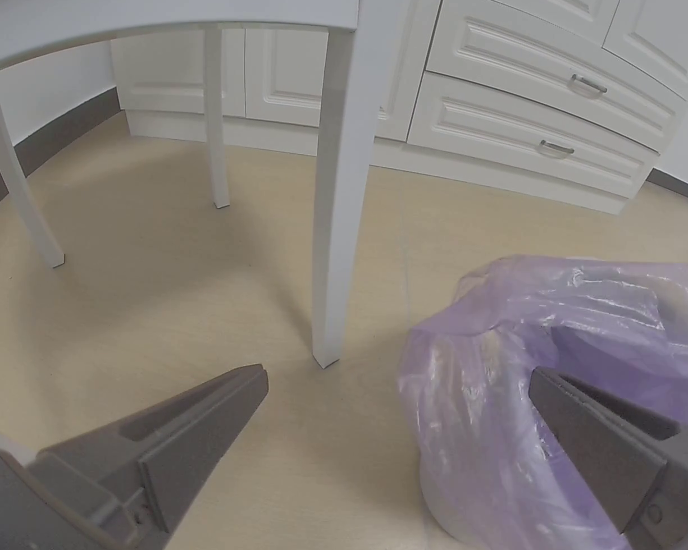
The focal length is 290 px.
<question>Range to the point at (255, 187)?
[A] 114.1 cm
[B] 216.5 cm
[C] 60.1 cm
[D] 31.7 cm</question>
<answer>C</answer>
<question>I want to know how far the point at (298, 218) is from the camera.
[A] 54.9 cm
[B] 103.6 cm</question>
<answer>A</answer>
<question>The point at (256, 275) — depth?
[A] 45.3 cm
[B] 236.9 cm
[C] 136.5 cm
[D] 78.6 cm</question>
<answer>A</answer>
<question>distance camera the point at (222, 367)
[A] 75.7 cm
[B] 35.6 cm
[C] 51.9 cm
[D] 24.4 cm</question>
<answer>B</answer>
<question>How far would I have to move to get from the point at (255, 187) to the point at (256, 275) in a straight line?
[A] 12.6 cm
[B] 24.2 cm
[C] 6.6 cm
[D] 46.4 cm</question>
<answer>B</answer>
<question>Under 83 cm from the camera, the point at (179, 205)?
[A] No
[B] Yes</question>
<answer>B</answer>
